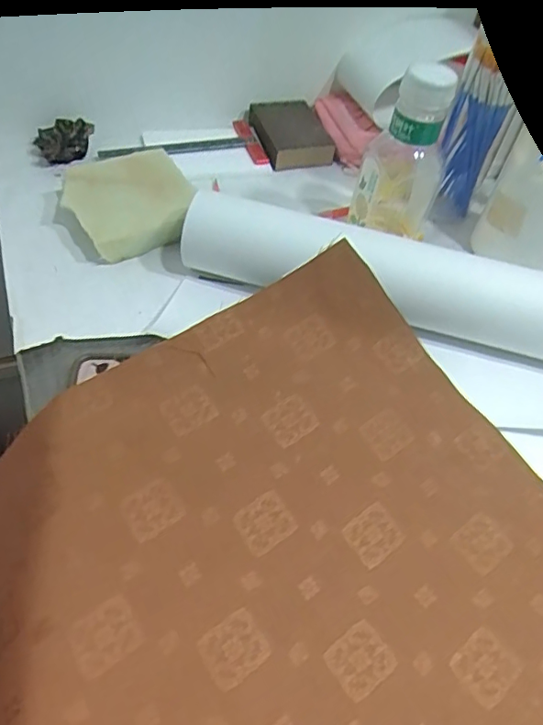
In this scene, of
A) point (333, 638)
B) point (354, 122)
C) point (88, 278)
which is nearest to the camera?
point (333, 638)

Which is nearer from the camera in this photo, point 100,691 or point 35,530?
point 100,691

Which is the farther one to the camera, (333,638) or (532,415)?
(532,415)

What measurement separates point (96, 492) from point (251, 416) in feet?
0.358

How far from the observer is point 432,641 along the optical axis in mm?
308

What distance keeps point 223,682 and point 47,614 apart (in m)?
0.101

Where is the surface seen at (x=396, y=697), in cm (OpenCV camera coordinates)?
(6.6, 17.7, 28.9)

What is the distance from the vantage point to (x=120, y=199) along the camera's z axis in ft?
1.567

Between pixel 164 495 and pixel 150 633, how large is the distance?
7.7 centimetres

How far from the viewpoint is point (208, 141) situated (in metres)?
0.581

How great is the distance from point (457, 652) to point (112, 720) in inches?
7.36

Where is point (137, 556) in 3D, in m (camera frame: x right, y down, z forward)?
(-0.078, 0.112, 0.315)

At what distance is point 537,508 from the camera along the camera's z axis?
36.4 centimetres

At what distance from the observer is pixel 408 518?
350 mm

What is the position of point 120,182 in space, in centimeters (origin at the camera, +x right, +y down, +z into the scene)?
(-13.6, -16.2, 49.3)

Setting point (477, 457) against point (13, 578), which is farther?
point (477, 457)

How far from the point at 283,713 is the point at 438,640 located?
96 mm

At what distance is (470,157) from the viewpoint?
0.516 m

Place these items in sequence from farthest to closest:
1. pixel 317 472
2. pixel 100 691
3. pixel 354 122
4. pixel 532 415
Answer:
pixel 354 122, pixel 532 415, pixel 317 472, pixel 100 691

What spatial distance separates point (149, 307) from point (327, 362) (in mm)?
153

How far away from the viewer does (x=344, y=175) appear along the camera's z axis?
0.594 meters

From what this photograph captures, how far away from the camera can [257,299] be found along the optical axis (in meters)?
0.420

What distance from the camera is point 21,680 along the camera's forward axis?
28.0cm
